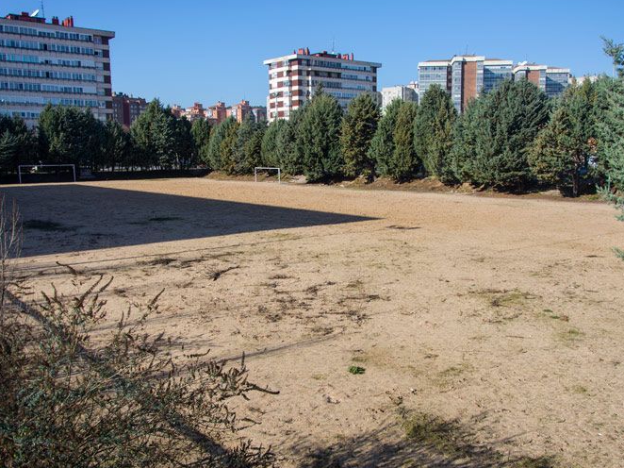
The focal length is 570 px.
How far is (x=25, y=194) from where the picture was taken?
85.8 feet

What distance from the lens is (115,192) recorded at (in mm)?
27965

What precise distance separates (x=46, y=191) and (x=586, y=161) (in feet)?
80.6

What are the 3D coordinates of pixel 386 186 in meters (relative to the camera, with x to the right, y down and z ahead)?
(3.73, -2.37, 28.58)

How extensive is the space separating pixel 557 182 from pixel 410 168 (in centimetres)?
782

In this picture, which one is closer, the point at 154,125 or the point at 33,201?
the point at 33,201

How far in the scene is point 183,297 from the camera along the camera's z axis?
733 centimetres

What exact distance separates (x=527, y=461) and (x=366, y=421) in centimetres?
105

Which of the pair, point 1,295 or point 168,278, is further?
point 168,278

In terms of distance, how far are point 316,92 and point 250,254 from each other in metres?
27.4

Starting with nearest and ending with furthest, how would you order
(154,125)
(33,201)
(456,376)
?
1. (456,376)
2. (33,201)
3. (154,125)

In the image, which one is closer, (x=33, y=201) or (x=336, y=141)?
(x=33, y=201)

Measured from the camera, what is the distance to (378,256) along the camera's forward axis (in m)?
10.2

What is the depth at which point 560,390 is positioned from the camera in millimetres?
4410

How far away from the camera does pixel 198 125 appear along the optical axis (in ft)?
147

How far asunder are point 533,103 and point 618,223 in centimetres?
933

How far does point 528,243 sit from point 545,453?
28.3ft

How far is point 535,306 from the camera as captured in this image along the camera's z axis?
6.84m

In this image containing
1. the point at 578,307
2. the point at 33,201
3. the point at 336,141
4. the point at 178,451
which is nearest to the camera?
the point at 178,451

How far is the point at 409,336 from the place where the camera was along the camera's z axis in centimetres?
576

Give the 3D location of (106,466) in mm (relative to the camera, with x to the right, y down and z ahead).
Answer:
(-794, 896, 2212)

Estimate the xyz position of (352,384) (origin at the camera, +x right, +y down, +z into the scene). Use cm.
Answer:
(32, 119, 455)

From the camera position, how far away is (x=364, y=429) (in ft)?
12.4
